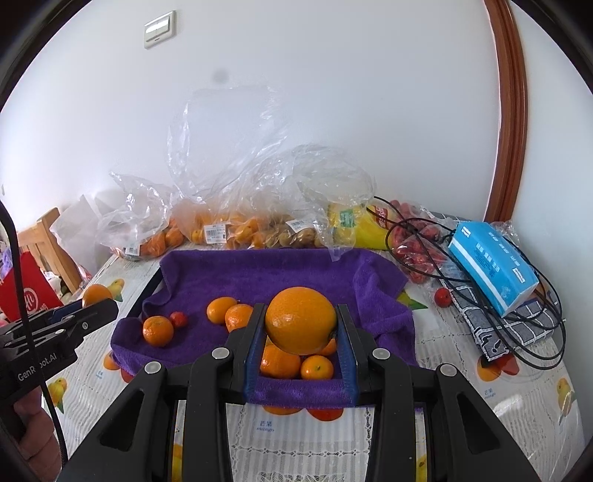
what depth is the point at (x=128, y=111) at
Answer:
36.4 centimeters
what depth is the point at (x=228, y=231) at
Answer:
39.9 centimeters
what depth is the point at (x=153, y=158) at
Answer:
44.3 centimeters
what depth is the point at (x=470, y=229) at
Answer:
28.2 centimeters
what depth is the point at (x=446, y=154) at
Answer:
40.2 centimeters
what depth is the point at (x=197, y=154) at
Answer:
26.9 centimeters
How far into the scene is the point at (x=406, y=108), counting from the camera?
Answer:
36.1 centimeters
